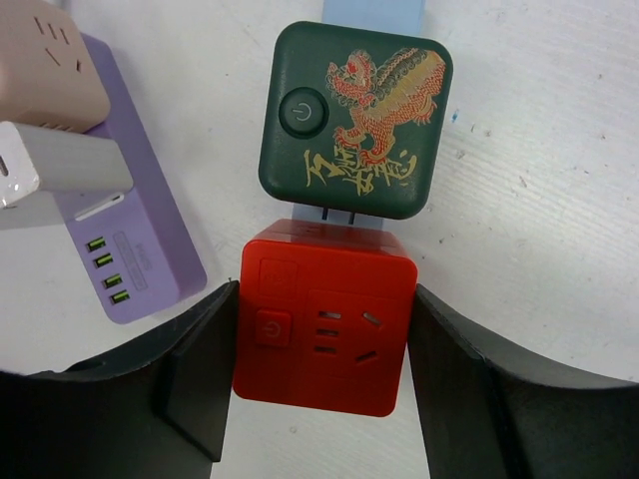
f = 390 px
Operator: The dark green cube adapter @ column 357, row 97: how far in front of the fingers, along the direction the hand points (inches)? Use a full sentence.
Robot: The forward offset of the dark green cube adapter @ column 357, row 97 from the gripper's fingertips along the gripper's pointing direction is 1.2 inches.
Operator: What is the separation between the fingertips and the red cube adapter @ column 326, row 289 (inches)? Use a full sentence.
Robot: The red cube adapter @ column 326, row 289 sits 0.8 inches from the gripper's fingertips.
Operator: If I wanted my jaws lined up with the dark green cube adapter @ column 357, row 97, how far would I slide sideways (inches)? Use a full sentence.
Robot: For the fingers to line up with the dark green cube adapter @ column 357, row 97, the hand should shift 0.4 inches to the right.
